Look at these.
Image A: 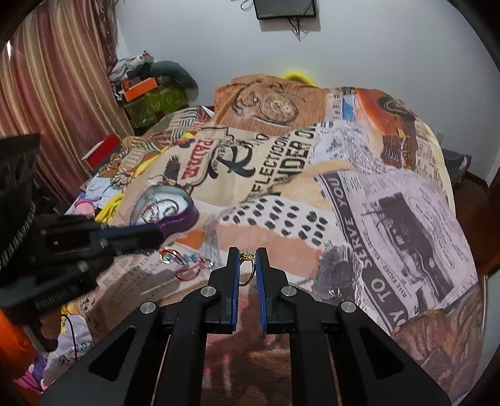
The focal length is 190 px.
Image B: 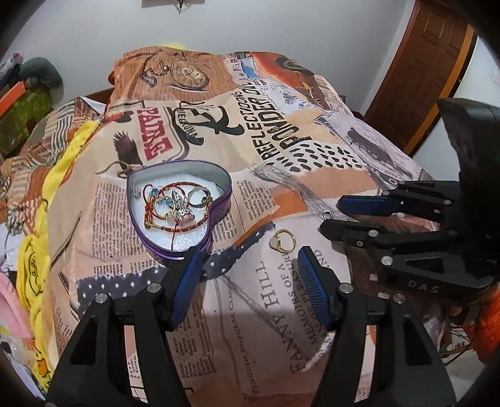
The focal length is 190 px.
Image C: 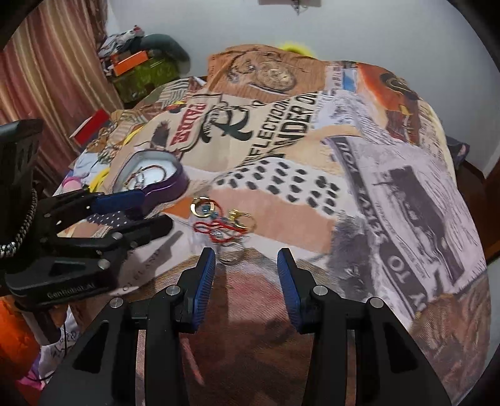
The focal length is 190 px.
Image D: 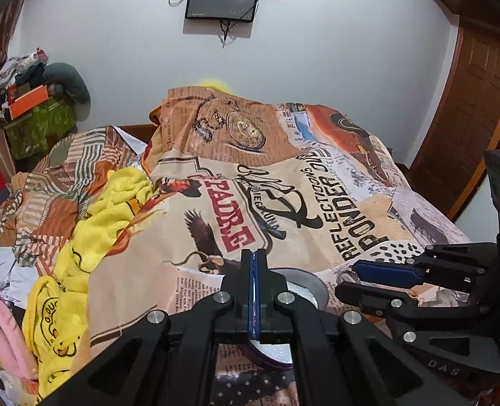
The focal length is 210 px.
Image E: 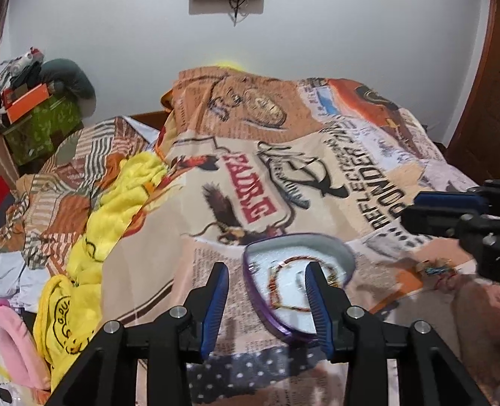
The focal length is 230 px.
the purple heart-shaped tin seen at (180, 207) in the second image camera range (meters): 0.160
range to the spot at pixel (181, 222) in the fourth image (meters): 0.244
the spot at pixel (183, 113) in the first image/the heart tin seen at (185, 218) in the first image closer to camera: heart tin seen at (185, 218) in the first image
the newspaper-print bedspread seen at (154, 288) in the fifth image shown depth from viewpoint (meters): 0.202
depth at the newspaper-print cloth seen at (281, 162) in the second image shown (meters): 0.213
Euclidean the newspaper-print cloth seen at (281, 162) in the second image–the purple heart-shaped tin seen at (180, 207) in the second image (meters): 0.120
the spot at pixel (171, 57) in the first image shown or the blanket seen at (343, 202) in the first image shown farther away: spot at pixel (171, 57) in the first image shown
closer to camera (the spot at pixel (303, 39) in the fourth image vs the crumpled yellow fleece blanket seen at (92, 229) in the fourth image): crumpled yellow fleece blanket seen at (92, 229) in the fourth image
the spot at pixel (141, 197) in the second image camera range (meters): 0.157
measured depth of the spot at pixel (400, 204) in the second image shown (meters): 0.128
